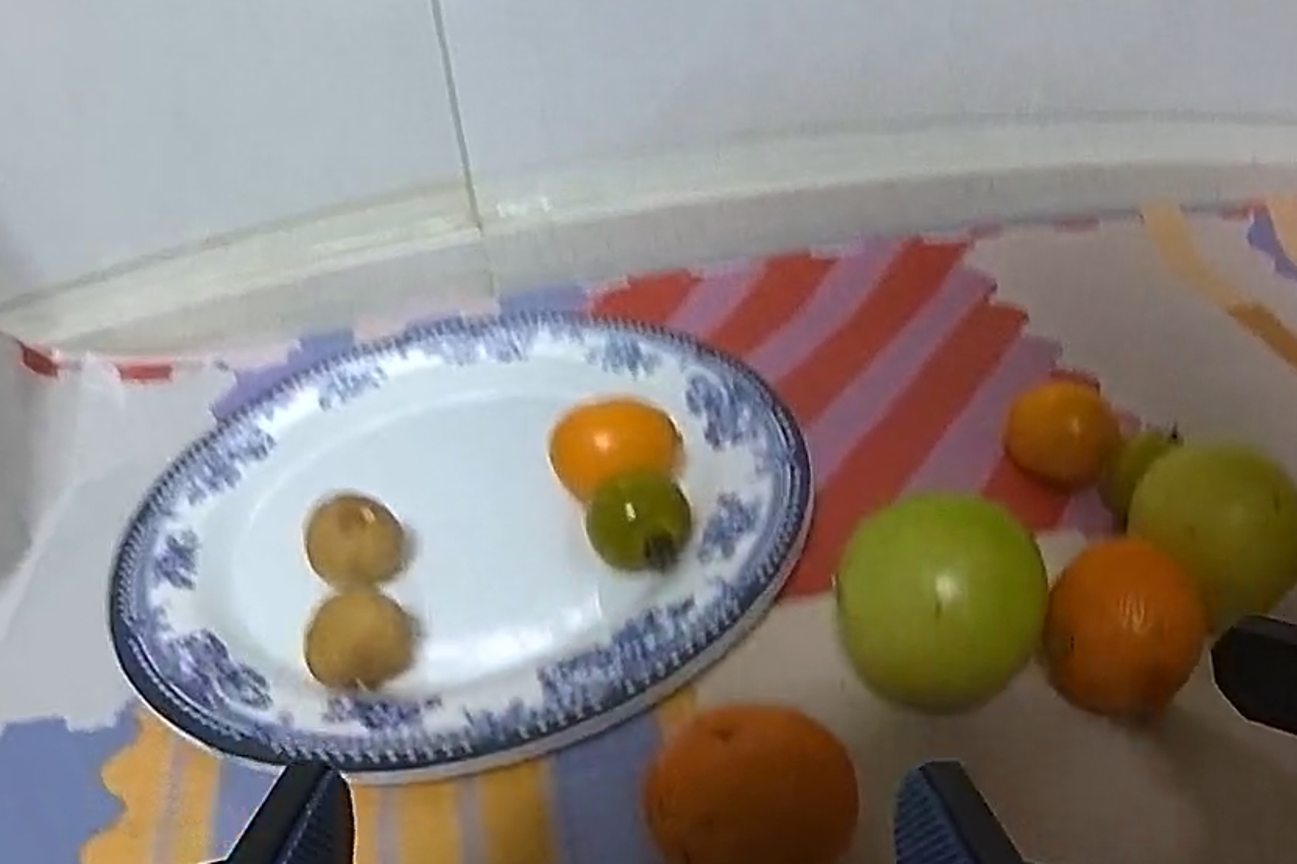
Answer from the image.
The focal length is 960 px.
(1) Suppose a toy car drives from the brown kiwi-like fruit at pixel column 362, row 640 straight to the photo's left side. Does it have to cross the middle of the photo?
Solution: no
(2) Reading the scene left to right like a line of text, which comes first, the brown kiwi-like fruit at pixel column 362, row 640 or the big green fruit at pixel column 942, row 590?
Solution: the brown kiwi-like fruit
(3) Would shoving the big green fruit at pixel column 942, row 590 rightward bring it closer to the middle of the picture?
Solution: no
